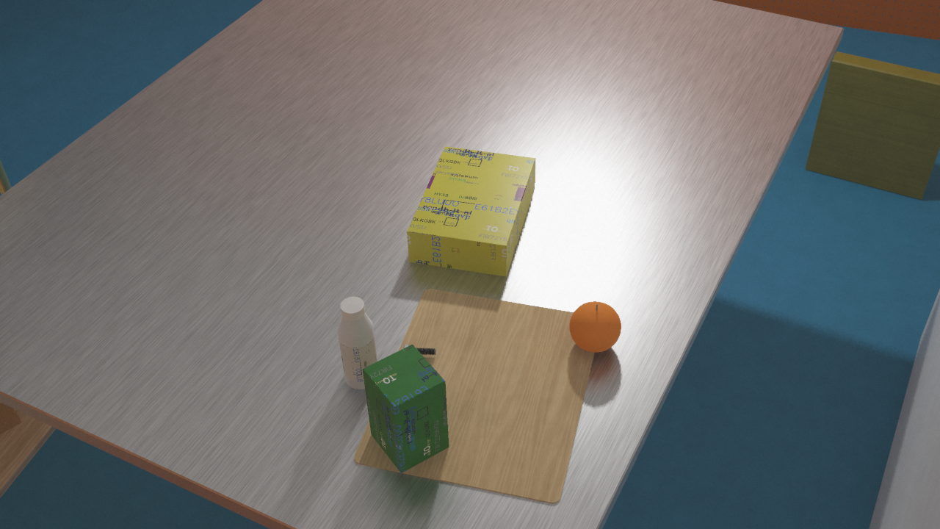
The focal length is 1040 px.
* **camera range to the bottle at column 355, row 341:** 1.31 m.
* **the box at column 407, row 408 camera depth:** 1.20 m.
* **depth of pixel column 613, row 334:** 1.37 m.
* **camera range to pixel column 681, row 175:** 1.70 m.
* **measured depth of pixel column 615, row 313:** 1.39 m.
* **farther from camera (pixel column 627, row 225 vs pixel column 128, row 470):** Pixel column 128, row 470.
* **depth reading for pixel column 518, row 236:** 1.58 m.
